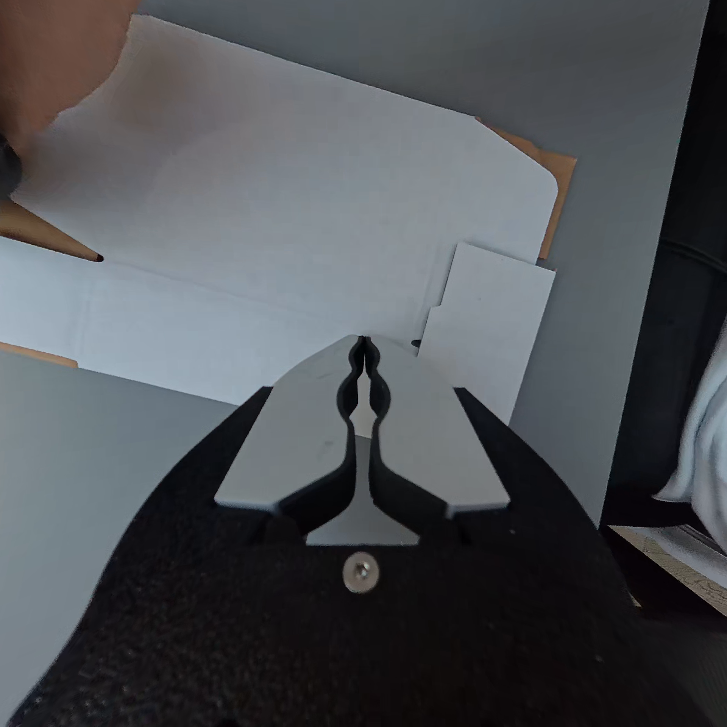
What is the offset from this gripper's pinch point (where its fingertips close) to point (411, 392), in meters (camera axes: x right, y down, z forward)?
(0.015, 0.020, -0.051)

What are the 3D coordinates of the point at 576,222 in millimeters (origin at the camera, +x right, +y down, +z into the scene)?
(103, -68, 147)

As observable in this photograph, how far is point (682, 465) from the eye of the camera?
216 mm

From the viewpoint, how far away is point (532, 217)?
147mm

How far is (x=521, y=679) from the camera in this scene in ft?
0.128

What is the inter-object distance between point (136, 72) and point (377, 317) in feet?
0.500

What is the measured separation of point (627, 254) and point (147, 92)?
0.776 feet

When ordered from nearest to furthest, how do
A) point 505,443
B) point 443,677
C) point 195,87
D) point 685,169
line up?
point 443,677, point 505,443, point 195,87, point 685,169

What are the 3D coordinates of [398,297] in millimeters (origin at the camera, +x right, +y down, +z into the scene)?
(17, -32, 148)

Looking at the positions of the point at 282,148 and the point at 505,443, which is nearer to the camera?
the point at 505,443

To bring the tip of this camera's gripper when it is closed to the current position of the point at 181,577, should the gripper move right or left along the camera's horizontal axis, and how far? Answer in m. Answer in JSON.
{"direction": "left", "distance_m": 0.030}

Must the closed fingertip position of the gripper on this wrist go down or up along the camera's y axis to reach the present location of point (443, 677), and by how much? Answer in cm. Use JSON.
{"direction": "down", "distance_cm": 5.1}

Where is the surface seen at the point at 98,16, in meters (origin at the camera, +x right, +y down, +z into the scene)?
(-0.070, -0.092, 0.081)

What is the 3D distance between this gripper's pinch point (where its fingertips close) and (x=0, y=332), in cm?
17.0

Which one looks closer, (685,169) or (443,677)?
(443,677)

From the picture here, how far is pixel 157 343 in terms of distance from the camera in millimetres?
146

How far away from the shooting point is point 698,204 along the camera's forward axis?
0.623ft

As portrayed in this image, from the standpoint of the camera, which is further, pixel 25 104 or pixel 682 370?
pixel 682 370

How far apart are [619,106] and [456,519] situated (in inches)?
7.86

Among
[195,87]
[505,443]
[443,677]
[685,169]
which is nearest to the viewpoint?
[443,677]

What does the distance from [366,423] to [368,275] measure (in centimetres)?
7.2

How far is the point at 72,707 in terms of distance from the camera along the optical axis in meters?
0.037

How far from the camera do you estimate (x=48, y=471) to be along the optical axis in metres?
0.150

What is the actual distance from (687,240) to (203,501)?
11.48 inches

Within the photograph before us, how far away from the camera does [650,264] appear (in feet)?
0.493

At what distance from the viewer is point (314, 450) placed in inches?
2.93

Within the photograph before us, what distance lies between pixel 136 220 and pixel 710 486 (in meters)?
0.375
